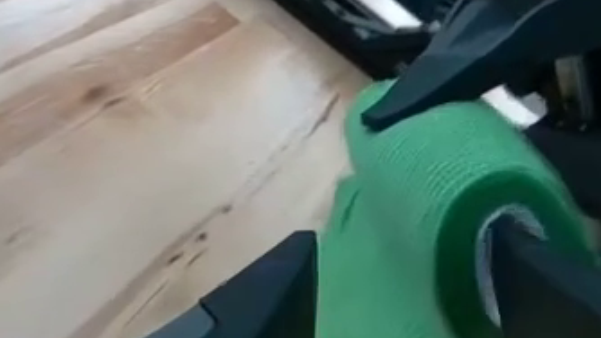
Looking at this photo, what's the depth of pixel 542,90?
I'd estimate 0.196 meters.
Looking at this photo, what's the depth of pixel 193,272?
I'd estimate 0.296 meters.
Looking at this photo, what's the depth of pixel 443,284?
I'd estimate 0.114 meters.
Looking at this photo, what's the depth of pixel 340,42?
I'd estimate 0.511 meters.
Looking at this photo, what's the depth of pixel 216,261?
I'd estimate 0.307 meters.
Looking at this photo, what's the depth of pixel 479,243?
I'd estimate 0.114 meters.
